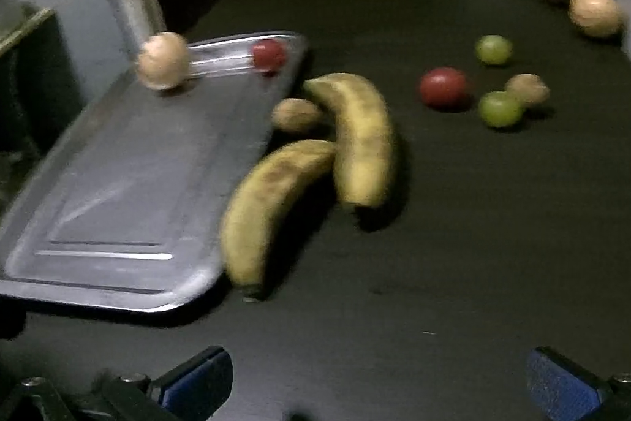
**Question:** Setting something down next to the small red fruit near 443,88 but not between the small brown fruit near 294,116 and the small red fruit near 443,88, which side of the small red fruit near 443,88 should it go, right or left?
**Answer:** right

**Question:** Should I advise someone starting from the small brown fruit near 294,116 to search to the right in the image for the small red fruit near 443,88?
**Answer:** yes

